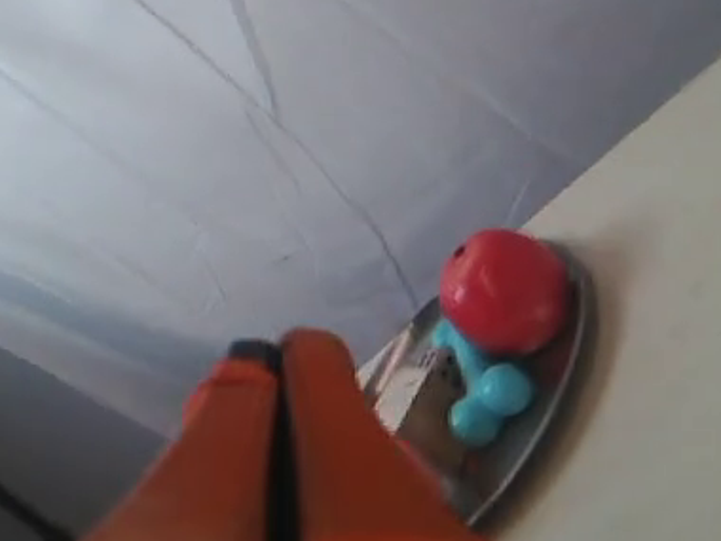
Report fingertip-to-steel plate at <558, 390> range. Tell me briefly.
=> Approximately 44.5 cm.
